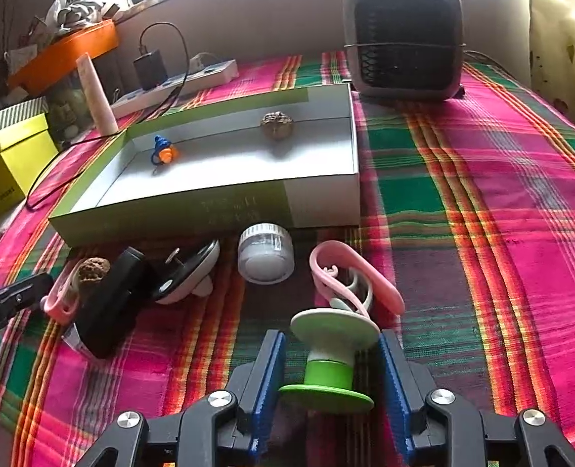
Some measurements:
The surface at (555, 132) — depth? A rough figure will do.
22 cm
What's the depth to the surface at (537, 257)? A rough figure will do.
13 cm
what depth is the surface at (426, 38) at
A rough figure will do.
23 cm
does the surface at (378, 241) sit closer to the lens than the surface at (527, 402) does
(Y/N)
N
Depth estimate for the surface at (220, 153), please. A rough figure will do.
27 cm
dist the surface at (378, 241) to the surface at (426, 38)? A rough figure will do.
22 cm
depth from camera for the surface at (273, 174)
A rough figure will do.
22 cm
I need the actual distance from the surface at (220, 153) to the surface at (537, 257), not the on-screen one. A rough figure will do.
25 cm
